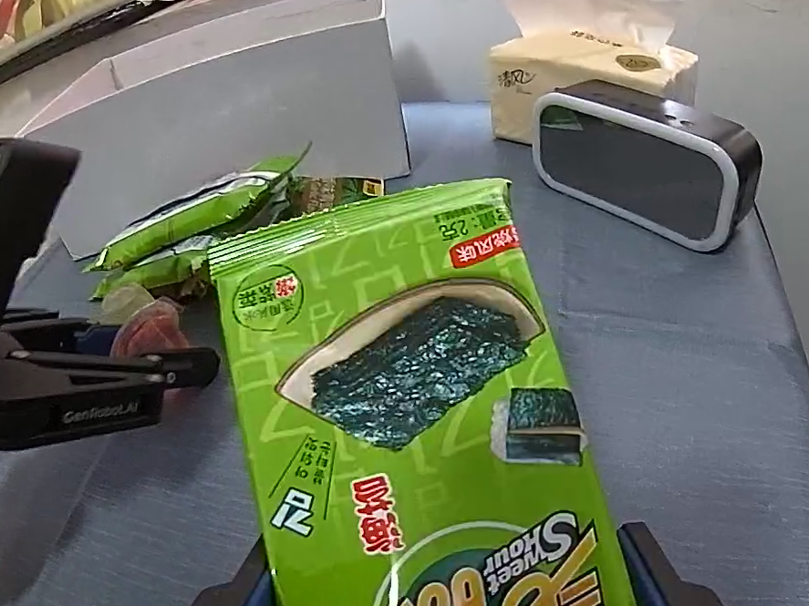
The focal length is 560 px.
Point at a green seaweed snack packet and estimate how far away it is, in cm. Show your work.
Position in the image: (435, 479)
Endpoints: (269, 562), (593, 466)
Size in pixels = √((593 − 269)² + (562 − 466)²) = 338 px
Physical size ≈ 6.4 cm
Distance from the camera = focal length × physical size / size in pixels = 560 × 6.4 / 338 = 10.6 cm
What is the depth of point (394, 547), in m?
0.101
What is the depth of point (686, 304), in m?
0.270
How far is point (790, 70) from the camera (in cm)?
43.0
